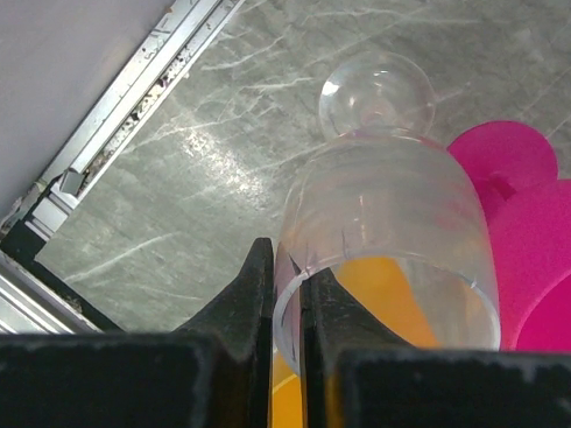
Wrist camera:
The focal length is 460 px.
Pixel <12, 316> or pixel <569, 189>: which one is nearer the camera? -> Pixel <569, 189>
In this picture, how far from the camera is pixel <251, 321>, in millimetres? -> 91 mm
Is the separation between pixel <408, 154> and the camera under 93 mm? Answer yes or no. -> No
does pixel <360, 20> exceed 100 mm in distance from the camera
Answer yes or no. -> Yes
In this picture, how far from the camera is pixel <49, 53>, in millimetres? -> 221 mm
